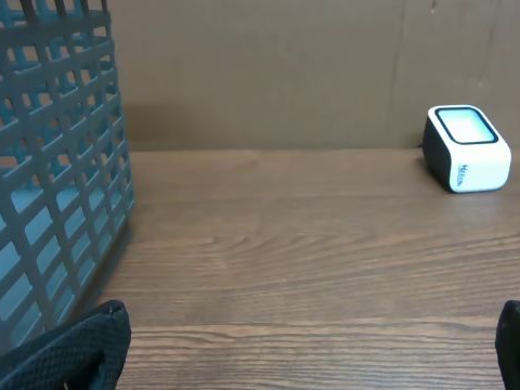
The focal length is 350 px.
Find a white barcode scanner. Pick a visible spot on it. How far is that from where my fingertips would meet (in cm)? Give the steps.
Where the fingertips would meet: at (303, 320), depth ~ 9.5 cm
White barcode scanner: at (468, 156), depth ~ 46.0 cm
Ahead = object depth - fingertip depth = 46.0 - 9.5 = 36.5 cm
Right of the fingertips ~ 21.3 cm
Down from the fingertips ~ -8.5 cm
Total distance = sqrt(ahead**2 + right**2 + down**2) = sqrt(36.5**2 + 21.3**2 + (-8.5)**2) = 43.1 cm
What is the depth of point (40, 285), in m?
0.213
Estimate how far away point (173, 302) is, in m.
0.316
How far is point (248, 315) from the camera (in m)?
0.304
